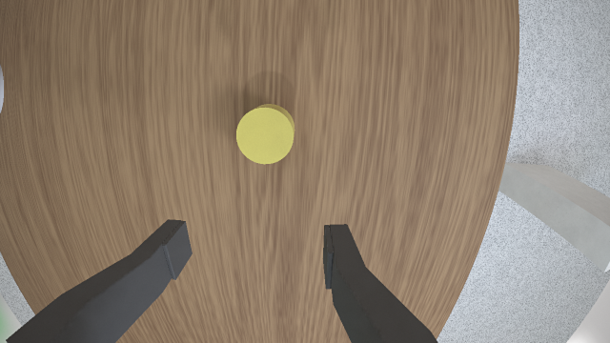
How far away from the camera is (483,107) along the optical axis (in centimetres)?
20.7

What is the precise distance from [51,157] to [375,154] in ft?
1.175

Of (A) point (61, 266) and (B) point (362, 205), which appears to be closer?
(B) point (362, 205)

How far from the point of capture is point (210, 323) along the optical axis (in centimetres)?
29.3

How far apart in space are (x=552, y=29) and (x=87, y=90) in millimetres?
1983

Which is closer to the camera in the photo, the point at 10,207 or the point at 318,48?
the point at 318,48

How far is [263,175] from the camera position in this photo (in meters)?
0.227

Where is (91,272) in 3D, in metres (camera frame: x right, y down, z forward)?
(-0.299, 0.142, 0.273)

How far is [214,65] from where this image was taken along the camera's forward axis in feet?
0.642

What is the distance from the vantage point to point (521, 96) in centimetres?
108.8

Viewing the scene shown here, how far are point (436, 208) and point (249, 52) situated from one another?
219 mm

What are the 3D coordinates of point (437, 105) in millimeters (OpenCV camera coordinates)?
(113, -57, 207)

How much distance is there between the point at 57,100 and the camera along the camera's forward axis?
197 millimetres

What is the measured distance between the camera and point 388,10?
0.182 meters

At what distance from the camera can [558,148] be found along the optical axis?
1.181 m

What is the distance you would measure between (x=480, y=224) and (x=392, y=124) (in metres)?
0.159

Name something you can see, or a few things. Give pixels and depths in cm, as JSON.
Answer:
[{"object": "cylinder", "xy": [266, 133], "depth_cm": 18.6}]
